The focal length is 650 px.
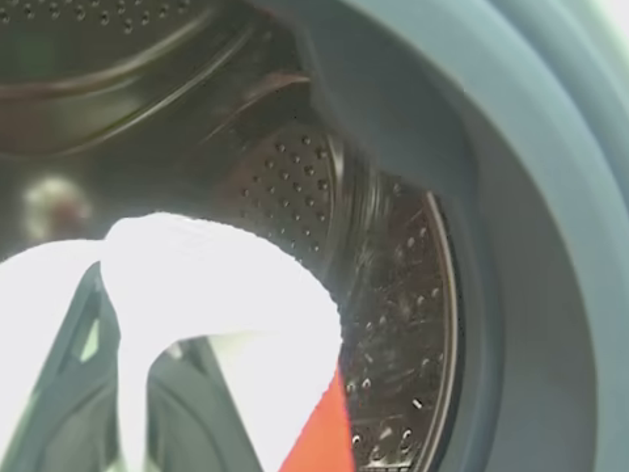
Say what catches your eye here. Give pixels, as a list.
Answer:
- steel drum [24, 42]

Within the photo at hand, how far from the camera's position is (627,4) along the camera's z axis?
5.68 inches

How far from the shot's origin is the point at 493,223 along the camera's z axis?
0.17m

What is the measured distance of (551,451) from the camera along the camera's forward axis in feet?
0.61

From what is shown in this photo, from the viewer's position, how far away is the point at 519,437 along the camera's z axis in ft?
0.63

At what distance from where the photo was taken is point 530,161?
5.72 inches

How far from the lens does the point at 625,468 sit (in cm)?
18.6

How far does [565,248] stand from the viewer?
15.7 centimetres

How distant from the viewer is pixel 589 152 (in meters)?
0.15
